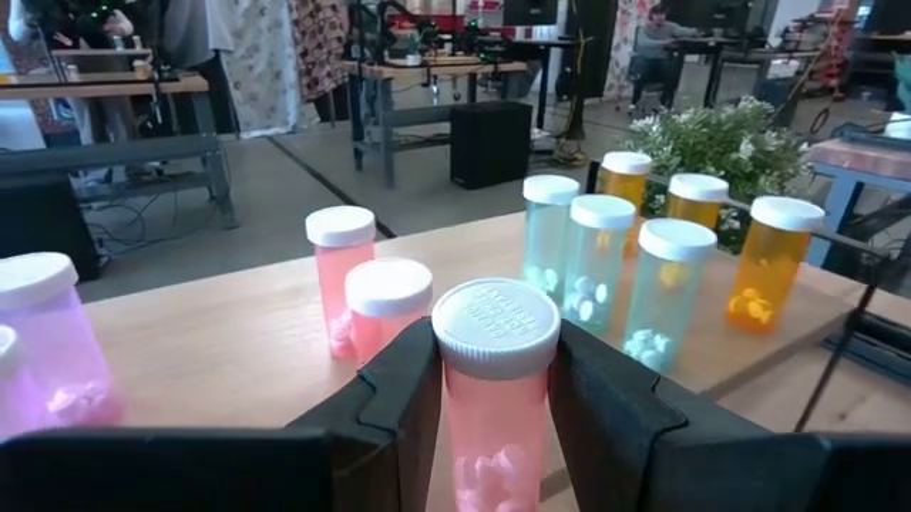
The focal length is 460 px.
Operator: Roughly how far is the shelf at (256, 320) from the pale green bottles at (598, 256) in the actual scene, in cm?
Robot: 16.6 cm
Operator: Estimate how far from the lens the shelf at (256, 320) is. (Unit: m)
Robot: 0.227 m
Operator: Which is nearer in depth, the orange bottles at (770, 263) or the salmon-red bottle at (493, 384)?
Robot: the salmon-red bottle
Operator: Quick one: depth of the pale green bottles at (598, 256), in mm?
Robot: 202 mm
